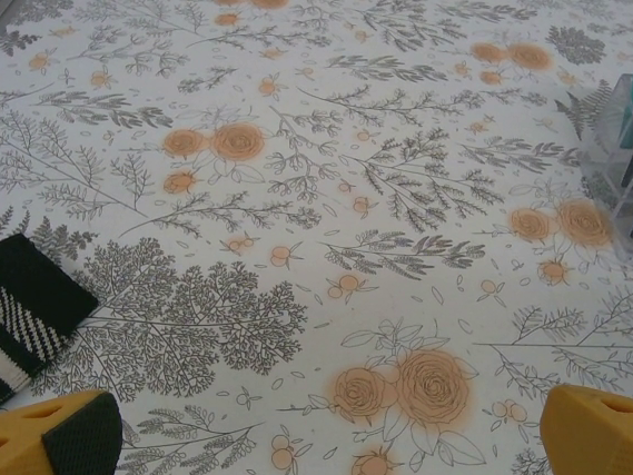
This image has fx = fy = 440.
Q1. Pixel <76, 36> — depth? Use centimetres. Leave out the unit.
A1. 39.6

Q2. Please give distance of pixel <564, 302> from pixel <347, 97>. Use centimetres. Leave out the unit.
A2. 22.8

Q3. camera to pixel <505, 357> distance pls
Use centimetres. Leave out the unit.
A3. 25.4

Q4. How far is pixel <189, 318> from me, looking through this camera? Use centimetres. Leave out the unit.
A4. 25.8

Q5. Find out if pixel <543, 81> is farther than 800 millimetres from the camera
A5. no

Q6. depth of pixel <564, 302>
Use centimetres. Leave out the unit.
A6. 27.7

